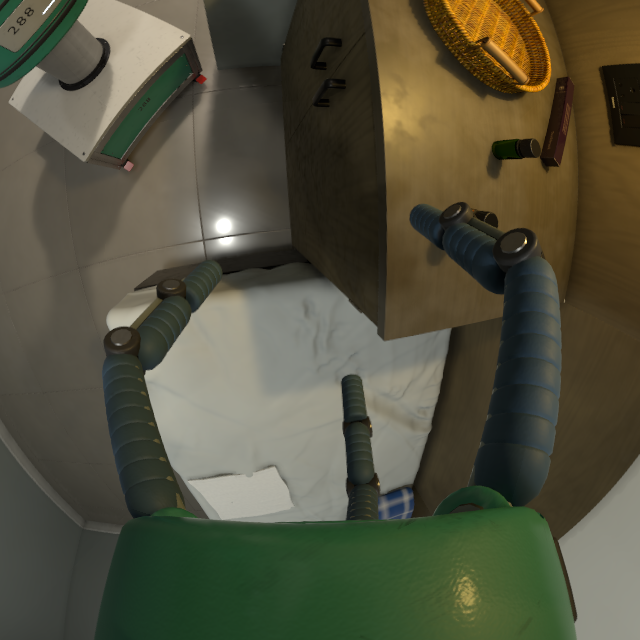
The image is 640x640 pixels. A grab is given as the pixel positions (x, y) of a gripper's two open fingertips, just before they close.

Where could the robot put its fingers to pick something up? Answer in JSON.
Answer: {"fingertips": [[510, 131], [518, 167]]}

